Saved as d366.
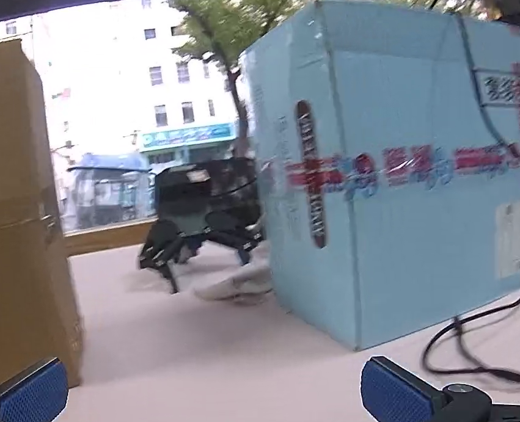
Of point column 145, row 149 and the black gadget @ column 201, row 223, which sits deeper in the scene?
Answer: point column 145, row 149
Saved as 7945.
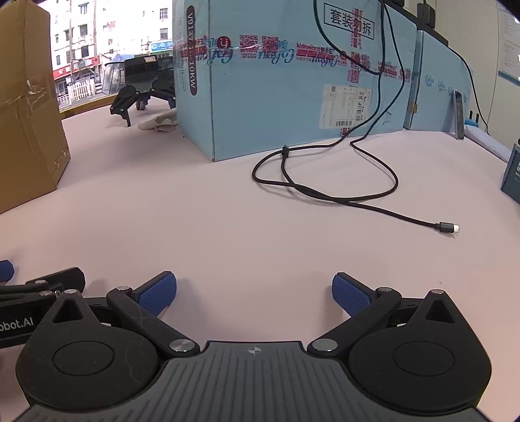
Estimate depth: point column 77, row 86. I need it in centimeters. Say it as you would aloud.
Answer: two hundred fifty-five centimetres
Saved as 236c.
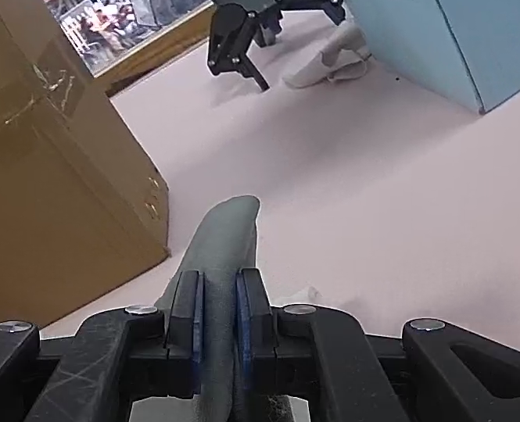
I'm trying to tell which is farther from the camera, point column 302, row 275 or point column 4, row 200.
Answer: point column 4, row 200
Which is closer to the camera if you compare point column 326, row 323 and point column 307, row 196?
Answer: point column 326, row 323
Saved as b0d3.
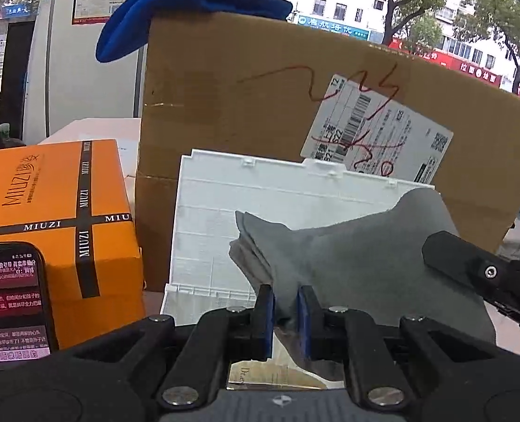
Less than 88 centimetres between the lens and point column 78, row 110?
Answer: no
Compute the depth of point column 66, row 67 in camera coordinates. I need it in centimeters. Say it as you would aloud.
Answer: one hundred thirty-four centimetres
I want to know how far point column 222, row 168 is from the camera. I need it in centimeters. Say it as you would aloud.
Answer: twenty-five centimetres
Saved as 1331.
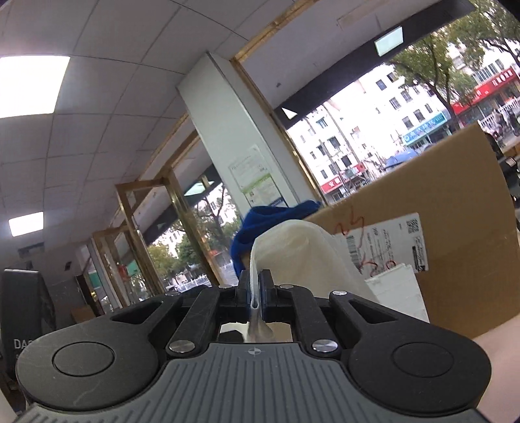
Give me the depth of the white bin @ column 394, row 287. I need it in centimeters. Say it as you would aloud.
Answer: twenty-two centimetres
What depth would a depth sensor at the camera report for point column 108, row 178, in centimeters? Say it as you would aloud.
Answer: two hundred eighty-three centimetres
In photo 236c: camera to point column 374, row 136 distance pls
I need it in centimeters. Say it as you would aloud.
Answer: thirty-nine centimetres
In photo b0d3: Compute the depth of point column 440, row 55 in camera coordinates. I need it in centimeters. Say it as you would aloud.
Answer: three hundred thirty-seven centimetres
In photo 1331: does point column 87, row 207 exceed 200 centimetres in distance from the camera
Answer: yes
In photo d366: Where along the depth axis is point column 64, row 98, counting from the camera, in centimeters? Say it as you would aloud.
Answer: three hundred fifty-eight centimetres
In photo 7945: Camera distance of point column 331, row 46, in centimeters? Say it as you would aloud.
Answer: twenty-seven centimetres
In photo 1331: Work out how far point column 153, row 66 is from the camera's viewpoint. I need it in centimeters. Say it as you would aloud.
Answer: one hundred sixty-three centimetres
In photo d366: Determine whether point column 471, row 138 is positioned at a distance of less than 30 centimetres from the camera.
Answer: no
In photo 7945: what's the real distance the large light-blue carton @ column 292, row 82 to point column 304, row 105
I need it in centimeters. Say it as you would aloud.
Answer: four centimetres
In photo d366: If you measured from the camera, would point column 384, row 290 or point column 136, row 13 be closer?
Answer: point column 384, row 290
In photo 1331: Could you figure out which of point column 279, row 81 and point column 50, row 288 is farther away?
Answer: point column 50, row 288
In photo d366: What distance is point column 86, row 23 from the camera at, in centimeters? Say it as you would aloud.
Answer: three hundred fifty-five centimetres
